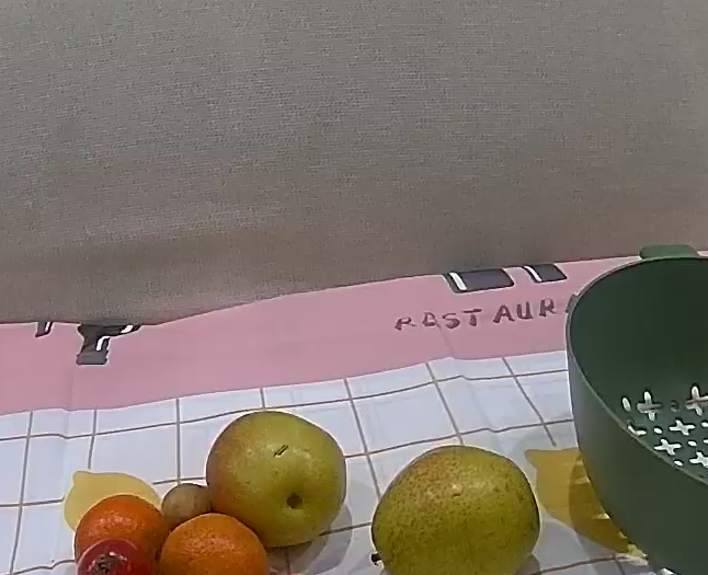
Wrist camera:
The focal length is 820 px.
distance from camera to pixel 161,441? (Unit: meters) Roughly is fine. 0.43
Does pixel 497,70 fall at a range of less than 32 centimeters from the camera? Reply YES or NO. NO
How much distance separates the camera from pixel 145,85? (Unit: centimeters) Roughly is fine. 55
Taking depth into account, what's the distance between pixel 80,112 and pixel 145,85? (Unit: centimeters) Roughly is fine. 5
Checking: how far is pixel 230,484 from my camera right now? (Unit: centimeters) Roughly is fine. 34
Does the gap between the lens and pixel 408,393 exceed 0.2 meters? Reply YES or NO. YES
